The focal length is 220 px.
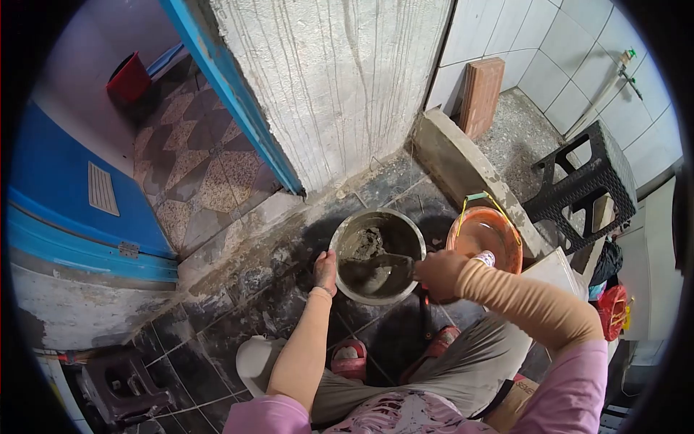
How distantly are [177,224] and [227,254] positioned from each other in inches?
13.57

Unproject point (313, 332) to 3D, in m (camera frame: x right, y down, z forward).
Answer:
(-0.069, 0.223, 0.397)

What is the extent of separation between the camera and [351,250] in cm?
69.7

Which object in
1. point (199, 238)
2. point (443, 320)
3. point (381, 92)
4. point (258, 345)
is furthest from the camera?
point (199, 238)

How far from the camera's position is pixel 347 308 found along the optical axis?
725mm

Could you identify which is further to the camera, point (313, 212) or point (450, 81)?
point (313, 212)

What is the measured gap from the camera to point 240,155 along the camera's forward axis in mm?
879

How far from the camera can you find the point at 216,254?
0.724 m

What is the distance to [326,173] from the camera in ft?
2.281

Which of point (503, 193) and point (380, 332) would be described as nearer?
point (503, 193)

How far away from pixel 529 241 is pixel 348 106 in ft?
2.273

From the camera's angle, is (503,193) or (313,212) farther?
(313,212)

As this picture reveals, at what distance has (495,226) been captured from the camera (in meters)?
0.627

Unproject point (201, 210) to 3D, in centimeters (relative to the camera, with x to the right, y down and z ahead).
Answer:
(-63.8, -4.0, 81.4)

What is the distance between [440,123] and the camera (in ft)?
2.197

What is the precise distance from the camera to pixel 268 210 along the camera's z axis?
0.756 m

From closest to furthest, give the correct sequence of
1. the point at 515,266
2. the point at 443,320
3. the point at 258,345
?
the point at 258,345, the point at 515,266, the point at 443,320

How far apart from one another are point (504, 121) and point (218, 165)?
55.74 inches

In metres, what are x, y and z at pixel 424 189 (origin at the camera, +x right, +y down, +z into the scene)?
(0.296, -0.116, 0.829)

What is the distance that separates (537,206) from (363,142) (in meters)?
0.706

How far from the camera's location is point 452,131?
0.662 meters

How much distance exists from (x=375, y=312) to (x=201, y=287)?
707 millimetres

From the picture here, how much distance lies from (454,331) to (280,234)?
733 mm
